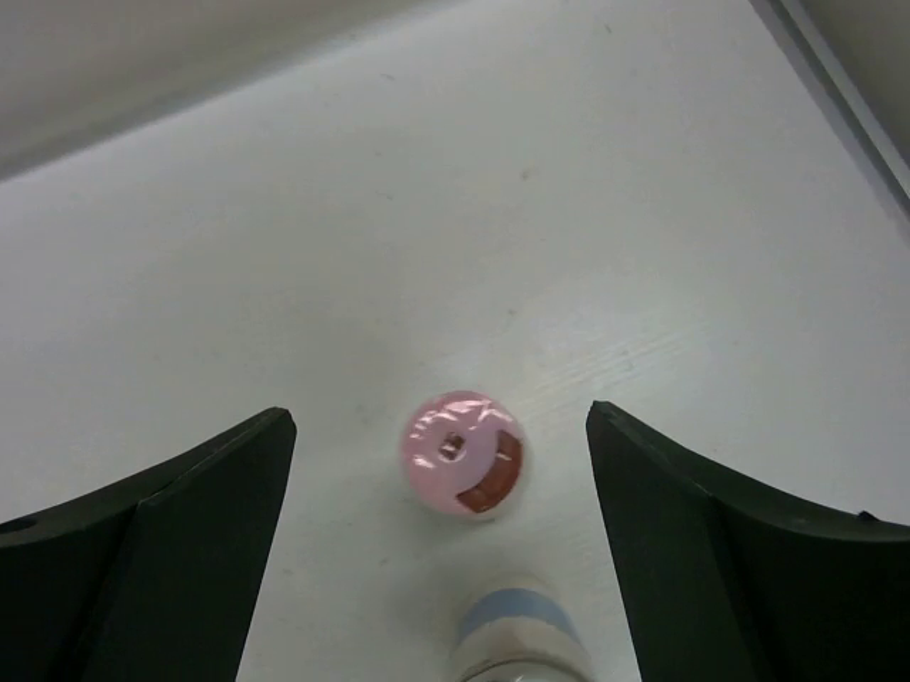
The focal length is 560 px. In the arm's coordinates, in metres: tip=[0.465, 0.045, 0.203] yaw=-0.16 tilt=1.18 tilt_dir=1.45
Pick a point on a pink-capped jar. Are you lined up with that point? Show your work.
Pink-capped jar: at (465, 451)
Going straight down, the gripper lands at: (464, 448)
Error right in the picture: about 0.000 m
Error up in the picture: about 0.000 m
Picture right, in the arm's axes = (cos(yaw), sin(yaw)) = (cos(-0.16), sin(-0.16)) = (0.987, -0.159)
Picture up, in the arm's axes = (-sin(yaw), cos(yaw)) = (0.159, 0.987)
Move = error right * picture right + error up * picture up = 0.000 * (0.987, -0.159) + 0.000 * (0.159, 0.987) = (0.000, 0.000) m
Goal = tip + move = (0.465, 0.045) + (0.000, 0.000) = (0.465, 0.045) m
Distance to move = sqrt(0.000^2 + 0.000^2) = 0.000 m
Lined up (within 0.02 m)? 0.000 < 0.02, so yes
